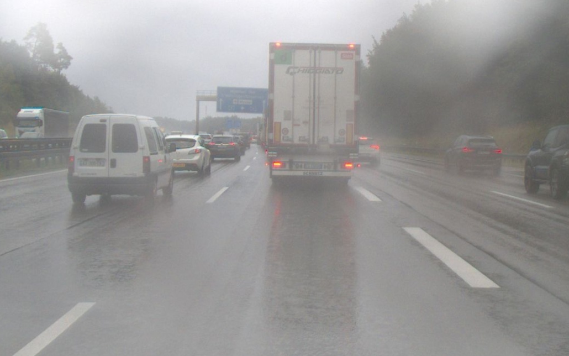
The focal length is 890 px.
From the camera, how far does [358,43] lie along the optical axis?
24921 mm

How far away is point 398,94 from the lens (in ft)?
81.6

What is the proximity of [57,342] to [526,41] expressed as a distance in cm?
6461

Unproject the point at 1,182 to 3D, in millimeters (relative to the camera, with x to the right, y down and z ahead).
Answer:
(-8676, 129, 27889)

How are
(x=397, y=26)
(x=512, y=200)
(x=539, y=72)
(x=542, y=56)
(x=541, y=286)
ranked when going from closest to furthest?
(x=541, y=286), (x=512, y=200), (x=397, y=26), (x=542, y=56), (x=539, y=72)

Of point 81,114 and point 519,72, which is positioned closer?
point 81,114

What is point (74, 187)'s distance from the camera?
741 inches

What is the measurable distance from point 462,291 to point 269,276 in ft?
54.7

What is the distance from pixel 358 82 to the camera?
82.0 feet

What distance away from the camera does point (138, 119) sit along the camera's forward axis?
61.9ft

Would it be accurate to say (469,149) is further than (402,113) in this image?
Yes

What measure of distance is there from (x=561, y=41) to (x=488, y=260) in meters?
58.2

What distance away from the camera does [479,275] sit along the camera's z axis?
9867 millimetres

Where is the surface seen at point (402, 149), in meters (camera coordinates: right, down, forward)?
(3.35, -0.76, 25.07)

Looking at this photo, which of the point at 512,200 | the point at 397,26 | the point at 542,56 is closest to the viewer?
the point at 512,200

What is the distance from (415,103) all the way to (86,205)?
10213 millimetres

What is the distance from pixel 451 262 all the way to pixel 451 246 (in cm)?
141

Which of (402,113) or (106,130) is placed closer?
(106,130)

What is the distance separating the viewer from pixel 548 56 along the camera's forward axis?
214 feet

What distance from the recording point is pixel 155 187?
760 inches

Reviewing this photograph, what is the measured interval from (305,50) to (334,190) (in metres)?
3.85

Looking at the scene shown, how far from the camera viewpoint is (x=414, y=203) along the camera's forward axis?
24.9 m

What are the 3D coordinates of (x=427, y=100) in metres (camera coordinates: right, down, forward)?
(4.01, -2.06, 24.85)
